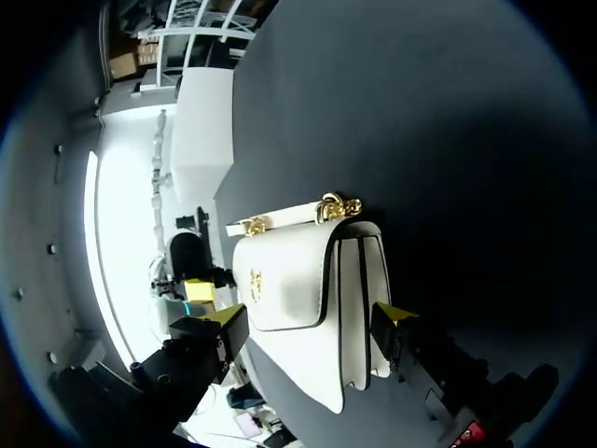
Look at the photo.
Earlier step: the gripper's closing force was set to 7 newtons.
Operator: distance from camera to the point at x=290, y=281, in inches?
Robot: 4.9
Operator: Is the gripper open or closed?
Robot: Open, around the item
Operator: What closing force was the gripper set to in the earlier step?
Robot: 7 newtons
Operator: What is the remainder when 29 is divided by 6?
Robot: The remainder is 5.
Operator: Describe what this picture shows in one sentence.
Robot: A white handbag with gold-coloured hardware is on a dark surface between the jaws of a gripper, with a white box and a cluttered, brightly lit room beyond.
